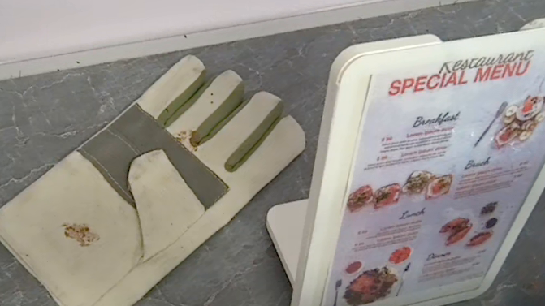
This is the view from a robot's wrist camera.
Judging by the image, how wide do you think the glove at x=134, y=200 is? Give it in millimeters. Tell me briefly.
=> About 131 millimeters across.
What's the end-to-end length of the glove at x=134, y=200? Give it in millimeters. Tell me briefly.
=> I make the glove at x=134, y=200 about 240 millimeters.
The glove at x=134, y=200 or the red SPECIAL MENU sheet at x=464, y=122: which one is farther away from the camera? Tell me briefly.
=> The glove sits farther back.
